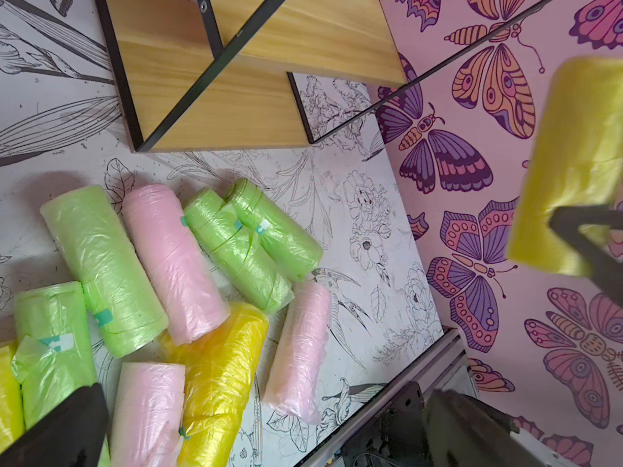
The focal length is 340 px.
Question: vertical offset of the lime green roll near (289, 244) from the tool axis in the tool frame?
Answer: 0.122 m down

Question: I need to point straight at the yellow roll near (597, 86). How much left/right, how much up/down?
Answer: 0.224 m right, 0.056 m up

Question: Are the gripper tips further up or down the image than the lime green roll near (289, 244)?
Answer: down

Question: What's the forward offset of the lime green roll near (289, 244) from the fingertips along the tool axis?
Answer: about 0.281 m

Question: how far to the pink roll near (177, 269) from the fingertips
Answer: about 0.227 m

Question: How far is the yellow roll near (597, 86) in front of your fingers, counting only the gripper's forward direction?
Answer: about 0.182 m

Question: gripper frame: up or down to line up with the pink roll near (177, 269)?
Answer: down

